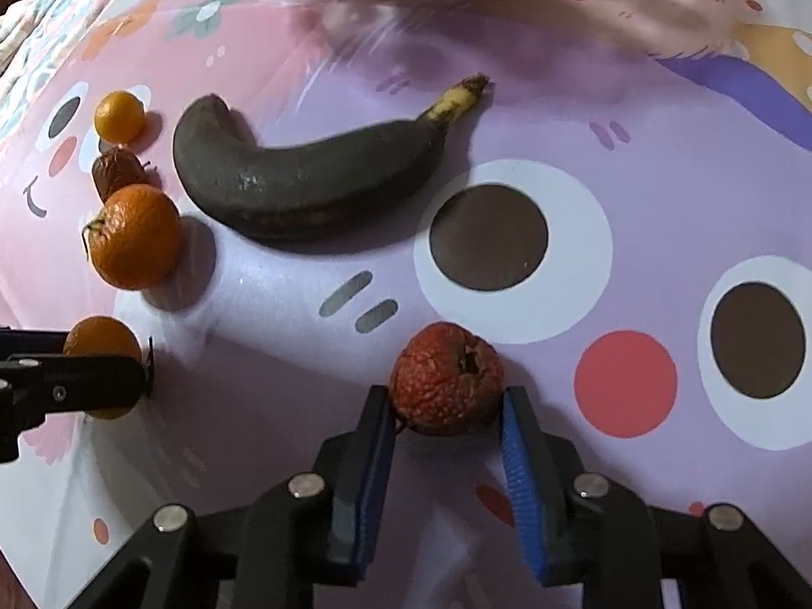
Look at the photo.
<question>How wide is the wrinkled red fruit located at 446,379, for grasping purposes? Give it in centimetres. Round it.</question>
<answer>3 centimetres</answer>
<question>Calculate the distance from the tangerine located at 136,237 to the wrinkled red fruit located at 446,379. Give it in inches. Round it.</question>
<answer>5 inches</answer>
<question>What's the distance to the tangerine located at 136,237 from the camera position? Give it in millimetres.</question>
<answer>145 millimetres</answer>
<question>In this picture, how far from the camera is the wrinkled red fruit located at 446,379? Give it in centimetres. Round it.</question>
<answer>11 centimetres</answer>
